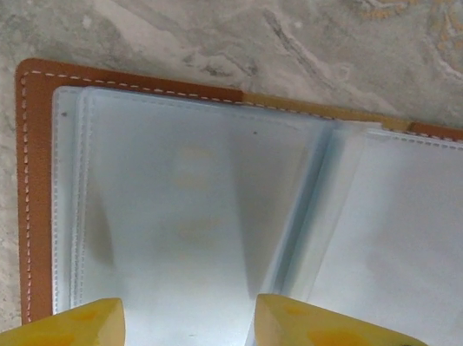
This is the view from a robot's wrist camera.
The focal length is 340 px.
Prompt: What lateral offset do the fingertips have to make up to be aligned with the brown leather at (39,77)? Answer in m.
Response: left by 0.041

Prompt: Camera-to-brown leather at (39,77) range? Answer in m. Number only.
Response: 0.092

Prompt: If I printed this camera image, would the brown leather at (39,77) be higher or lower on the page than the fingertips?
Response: higher

